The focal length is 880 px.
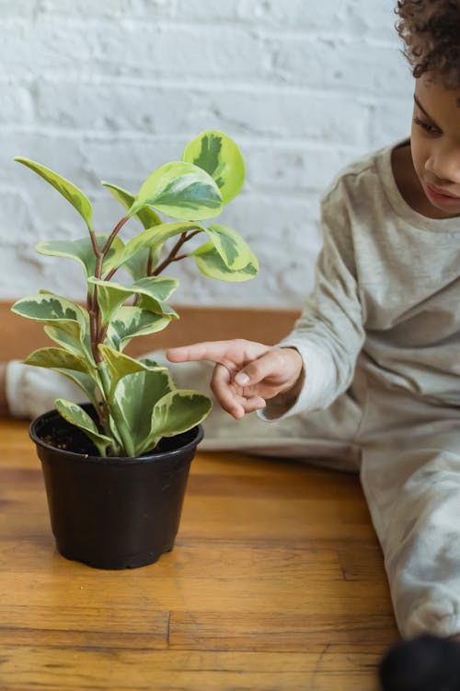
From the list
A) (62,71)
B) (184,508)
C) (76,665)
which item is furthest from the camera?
(62,71)

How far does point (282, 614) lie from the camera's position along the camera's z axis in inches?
35.4

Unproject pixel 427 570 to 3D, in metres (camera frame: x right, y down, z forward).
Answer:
(0.19, 0.22, 0.87)

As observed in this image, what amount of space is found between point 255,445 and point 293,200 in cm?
42

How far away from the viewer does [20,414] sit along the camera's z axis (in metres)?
1.36

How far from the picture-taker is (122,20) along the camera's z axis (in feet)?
4.41

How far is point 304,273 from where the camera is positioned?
147 cm

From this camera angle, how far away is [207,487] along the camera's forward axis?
1198 millimetres

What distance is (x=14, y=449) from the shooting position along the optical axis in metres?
1.27

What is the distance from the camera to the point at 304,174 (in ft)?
4.68

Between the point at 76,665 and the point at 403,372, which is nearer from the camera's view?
the point at 76,665

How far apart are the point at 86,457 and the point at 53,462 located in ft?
0.15

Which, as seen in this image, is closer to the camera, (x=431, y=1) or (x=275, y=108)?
(x=431, y=1)

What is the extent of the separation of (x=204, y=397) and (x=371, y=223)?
36cm

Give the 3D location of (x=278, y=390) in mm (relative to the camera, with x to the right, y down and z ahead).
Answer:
(55, 51, 1013)

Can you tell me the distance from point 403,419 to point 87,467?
0.47m

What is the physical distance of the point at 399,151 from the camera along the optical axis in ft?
3.80

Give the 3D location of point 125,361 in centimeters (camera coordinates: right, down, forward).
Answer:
(-10, 2, 83)

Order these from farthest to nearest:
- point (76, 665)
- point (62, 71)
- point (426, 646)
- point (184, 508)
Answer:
1. point (62, 71)
2. point (184, 508)
3. point (76, 665)
4. point (426, 646)

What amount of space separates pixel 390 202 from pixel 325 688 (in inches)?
23.8

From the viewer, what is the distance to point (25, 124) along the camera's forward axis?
138cm

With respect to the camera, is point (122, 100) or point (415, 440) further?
point (122, 100)

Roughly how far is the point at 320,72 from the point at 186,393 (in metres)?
0.68
